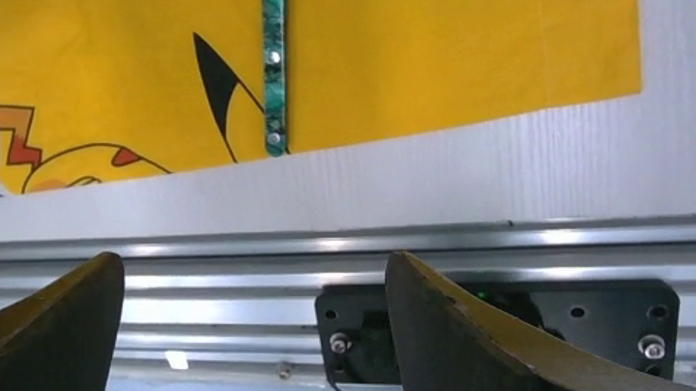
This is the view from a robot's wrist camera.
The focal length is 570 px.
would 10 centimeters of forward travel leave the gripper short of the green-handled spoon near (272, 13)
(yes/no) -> Yes
